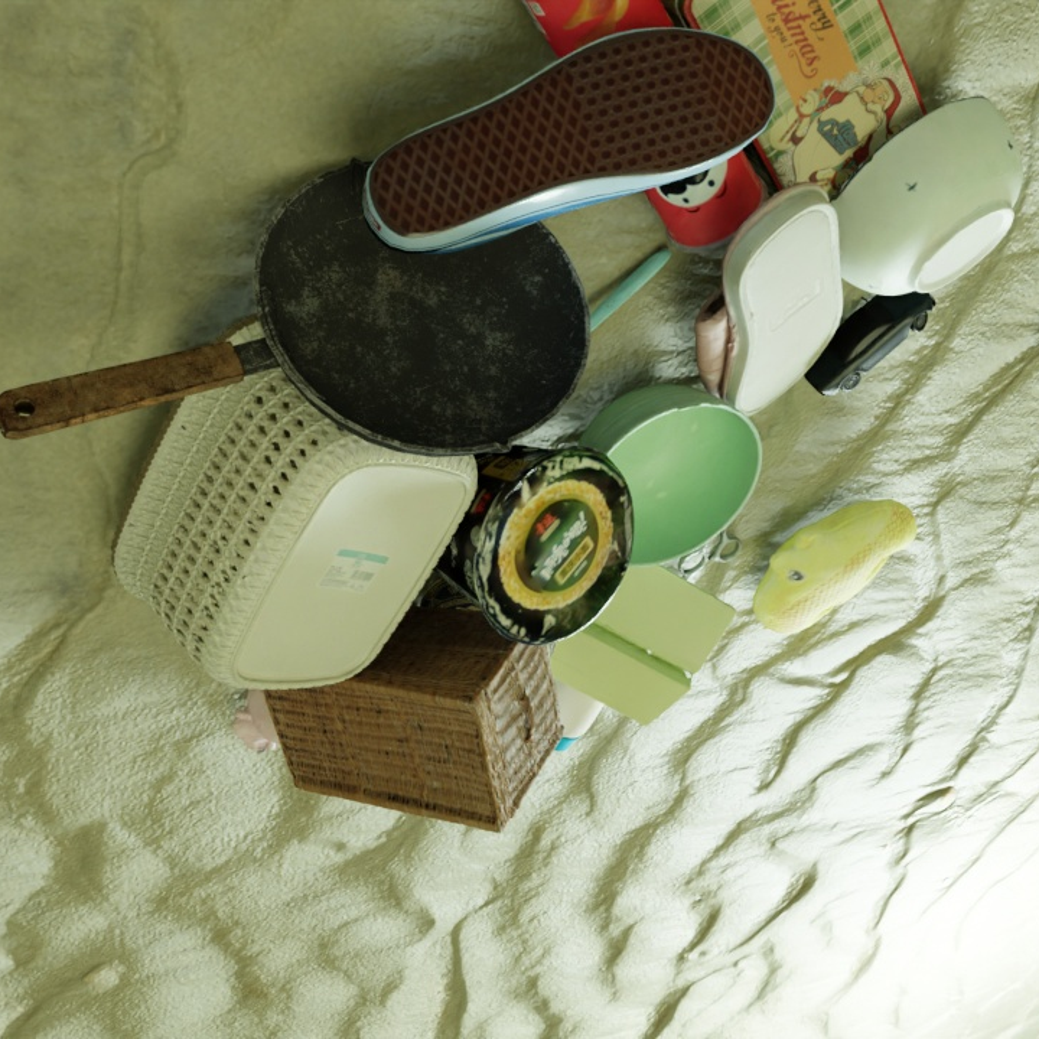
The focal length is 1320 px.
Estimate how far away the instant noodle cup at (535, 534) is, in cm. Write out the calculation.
Opposite edges: (540, 449), (541, 646)
Actual size across the line of sight ≈ 13.7 cm
Apparent size = sqrt((541 - 540)^2 + (646 - 449)^2) = 197 px
Distance from the camera = focal length * actual size / apparent size = 1320 * 13.7 / 197 = 91.8 cm
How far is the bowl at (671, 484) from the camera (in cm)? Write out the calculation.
Opposite edges: (578, 441), (761, 441)
Actual size across the line of sight ≈ 13.9 cm
Apparent size = 761 - 578 = 183 px
Distance from the camera = focal length * actual size / apparent size = 1320 * 13.9 / 183 = 100.3 cm
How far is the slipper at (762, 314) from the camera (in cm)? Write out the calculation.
Opposite edges: (821, 188), (729, 404)
Actual size across the line of sight ≈ 16.5 cm
Apparent size = sqrt((821 - 729)^2 + (404 - 188)^2) = 235 px
Distance from the camera = focal length * actual size / apparent size = 1320 * 16.5 / 235 = 92.7 cm
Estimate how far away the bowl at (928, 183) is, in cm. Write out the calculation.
Opposite edges: (936, 108), (936, 292)
Actual size across the line of sight ≈ 12.9 cm
Apparent size = 292 - 108 = 184 px
Distance from the camera = focal length * actual size / apparent size = 1320 * 12.9 / 184 = 92.5 cm
